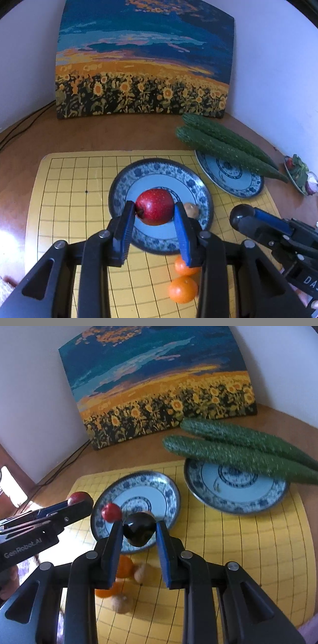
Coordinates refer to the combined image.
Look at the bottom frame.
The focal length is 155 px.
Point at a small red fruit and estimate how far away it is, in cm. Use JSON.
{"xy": [111, 511], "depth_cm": 22.2}
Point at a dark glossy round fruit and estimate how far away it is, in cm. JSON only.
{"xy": [140, 530], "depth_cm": 11.9}
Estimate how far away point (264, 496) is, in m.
0.16
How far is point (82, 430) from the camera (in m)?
0.50
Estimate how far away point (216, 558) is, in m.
0.15
